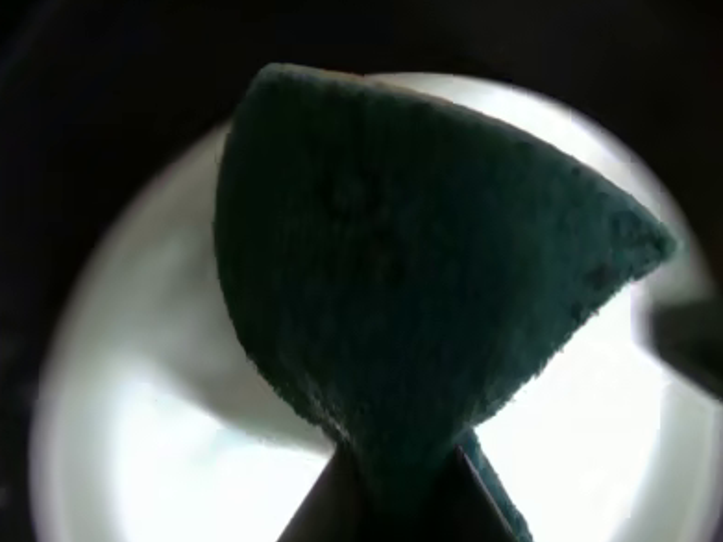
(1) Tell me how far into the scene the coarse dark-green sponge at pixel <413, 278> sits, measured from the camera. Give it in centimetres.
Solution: 8.1 cm or so.
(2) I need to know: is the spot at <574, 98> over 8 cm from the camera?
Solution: yes
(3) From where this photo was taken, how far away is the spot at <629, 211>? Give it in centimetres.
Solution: 8.1 cm from the camera.
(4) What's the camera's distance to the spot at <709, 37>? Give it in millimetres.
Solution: Maybe 192 mm.
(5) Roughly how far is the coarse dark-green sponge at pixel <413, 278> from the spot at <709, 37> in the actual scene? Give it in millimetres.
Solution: The distance is about 175 mm.
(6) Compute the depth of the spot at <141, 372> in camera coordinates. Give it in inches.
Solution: 6.2 in or so.
